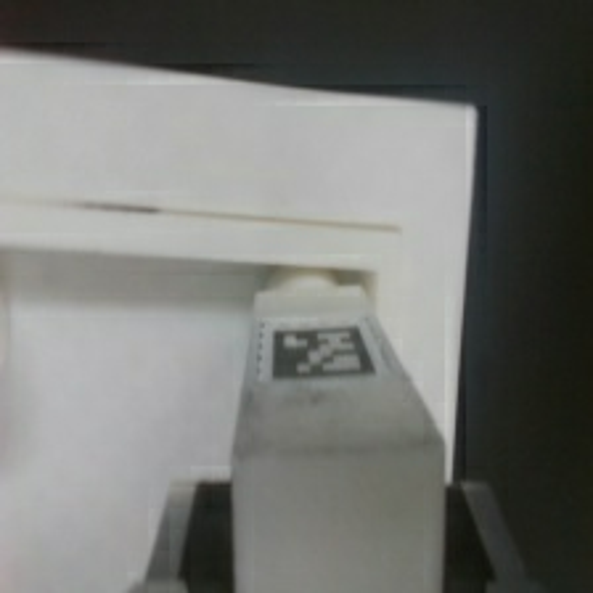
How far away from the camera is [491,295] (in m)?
0.157

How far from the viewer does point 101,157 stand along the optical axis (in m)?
0.113

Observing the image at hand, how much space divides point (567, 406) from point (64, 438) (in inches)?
7.45

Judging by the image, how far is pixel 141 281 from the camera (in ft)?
0.471

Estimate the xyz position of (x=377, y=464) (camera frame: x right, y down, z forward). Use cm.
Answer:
(1.1, 1.4, 6.2)

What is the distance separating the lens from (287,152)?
11.7 cm

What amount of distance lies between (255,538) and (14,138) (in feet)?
0.308

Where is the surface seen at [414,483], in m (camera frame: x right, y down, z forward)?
(0.017, 0.016, 0.063)

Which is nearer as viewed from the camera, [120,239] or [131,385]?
[120,239]

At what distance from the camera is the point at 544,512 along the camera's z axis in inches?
6.69

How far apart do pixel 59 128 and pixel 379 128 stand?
86mm

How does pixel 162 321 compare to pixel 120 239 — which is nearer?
pixel 120 239

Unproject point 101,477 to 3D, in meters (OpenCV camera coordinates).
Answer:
(-0.071, 0.037, 0.150)

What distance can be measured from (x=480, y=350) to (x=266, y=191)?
9.3 cm

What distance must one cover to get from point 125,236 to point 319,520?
79 millimetres

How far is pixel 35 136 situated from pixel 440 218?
0.112 meters

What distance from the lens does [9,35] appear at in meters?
0.132

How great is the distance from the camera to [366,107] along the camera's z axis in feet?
0.385

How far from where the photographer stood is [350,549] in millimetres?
63

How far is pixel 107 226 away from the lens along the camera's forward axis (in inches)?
4.54

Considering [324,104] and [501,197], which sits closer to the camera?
[324,104]
